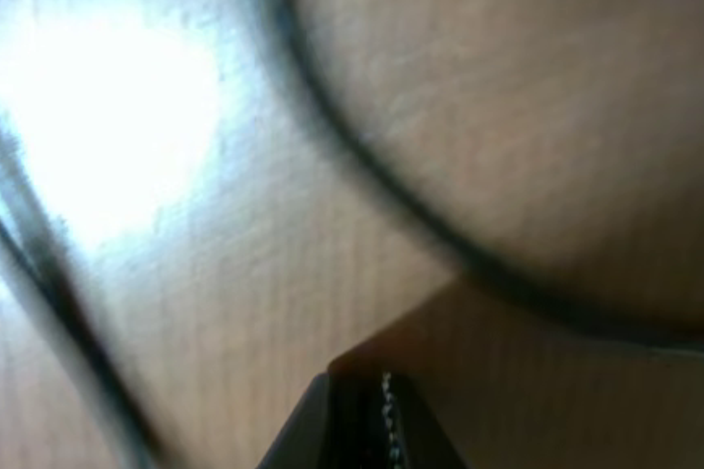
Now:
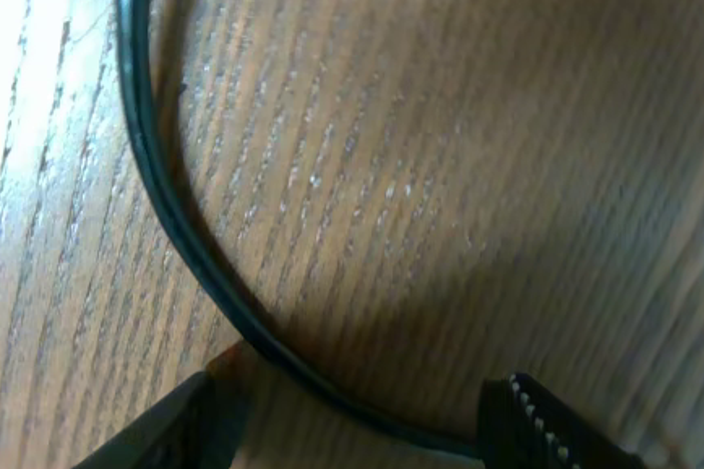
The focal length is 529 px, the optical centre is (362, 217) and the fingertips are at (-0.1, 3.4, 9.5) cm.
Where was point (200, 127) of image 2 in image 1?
[325, 18]
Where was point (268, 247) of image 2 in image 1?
[429, 142]
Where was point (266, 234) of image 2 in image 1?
[425, 127]
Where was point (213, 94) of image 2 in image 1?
out of view
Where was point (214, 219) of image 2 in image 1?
[362, 120]
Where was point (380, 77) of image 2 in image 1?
out of view
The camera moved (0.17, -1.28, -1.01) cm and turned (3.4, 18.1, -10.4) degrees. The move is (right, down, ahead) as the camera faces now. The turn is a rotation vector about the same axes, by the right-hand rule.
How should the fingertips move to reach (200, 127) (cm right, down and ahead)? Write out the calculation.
In image 1: (325, 18)
Lens distortion: small
Corrected for the turn = (325, 18) rotated by (-3.4, -18.1, 10.4) degrees = (188, 23)
Disparity in y = 23 - 127 = -104 px
Pixels from centre = 23 - 217 = -194 px
Depth = (focal length × move down - pixels from centre × move ahead) / disparity = (529 × (-1.28) - (-194) × (-1.01)) / (-104) = (-677.12 - 195.94) / (-104) = -873.06 / (-104) = 8.4 cm
Right of the camera = (x - centre x) × depth / focal length = (200 - 362) × 8.4 / 529 = -2.6 cm
Down from the camera = (y - centre y) × depth / focal length = (127 - 217) × 8.4 / 529 = -1.4 cm
From the fingertips = (right, down, depth) - fingertips = (-2.6, -1.4, 8.4) - (-0.1, 3.4, 9.5) = (-2.5, -4.8, -1.1) cm
Between the fingers? no
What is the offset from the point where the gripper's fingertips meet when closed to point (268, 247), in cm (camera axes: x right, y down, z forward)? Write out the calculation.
In image 1: (429, 142)
Lens distortion: small
Corrected for the turn = (429, 142) rotated by (-3.4, -18.1, 10.4) degrees = (271, 172)
Disparity in y = 172 - 247 = -75 px
Pixels from centre = 172 - 217 = -45 px
Depth = (focal length × move down - pixels from centre × move ahead) / disparity = (529 × (-1.28) - (-45) × (-1.01)) / (-75) = (-677.12 - 45.45) / (-75) = -722.57 / (-75) = 9.6 cm
Right of the camera = (x - centre x) × depth / focal length = (268 - 362) × 9.6 / 529 = -1.7 cm
Down from the camera = (y - centre y) × depth / focal length = (247 - 217) × 9.6 / 529 = 0.5 cm
From the fingertips = (right, down, depth) - fingertips = (-1.7, 0.5, 9.6) - (-0.1, 3.4, 9.5) = (-1.6, -2.9, 0.1) cm
Between the fingers? no
